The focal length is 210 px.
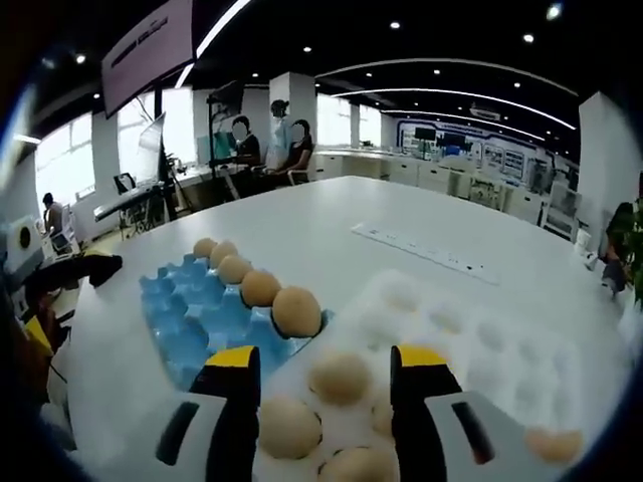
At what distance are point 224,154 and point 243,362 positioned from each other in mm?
1881

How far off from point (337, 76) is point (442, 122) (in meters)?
3.993

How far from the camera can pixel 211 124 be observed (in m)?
1.403

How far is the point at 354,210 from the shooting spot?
553 millimetres

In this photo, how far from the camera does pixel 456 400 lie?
51mm

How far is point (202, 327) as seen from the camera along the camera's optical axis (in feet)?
0.534

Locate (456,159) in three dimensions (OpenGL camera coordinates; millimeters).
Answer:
(1682, 1153, -2151)

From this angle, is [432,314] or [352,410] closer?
[352,410]

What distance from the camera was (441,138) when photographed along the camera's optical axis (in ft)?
14.492

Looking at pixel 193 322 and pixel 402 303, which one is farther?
pixel 402 303

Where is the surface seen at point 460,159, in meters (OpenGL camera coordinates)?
(1.747, 1.162, -2.143)

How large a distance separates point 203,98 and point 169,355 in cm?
517.7

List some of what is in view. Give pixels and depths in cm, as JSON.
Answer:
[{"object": "white tray", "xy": [482, 350], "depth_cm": 13.3}, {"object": "blue egg tray", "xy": [190, 316], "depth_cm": 16.4}]

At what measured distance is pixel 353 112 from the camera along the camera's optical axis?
5664mm

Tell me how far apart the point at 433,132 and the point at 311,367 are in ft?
20.207

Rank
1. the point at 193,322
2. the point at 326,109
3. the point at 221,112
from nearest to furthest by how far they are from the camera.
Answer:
the point at 193,322 → the point at 221,112 → the point at 326,109

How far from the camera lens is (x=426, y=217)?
0.519m

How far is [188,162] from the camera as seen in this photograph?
3.515 meters
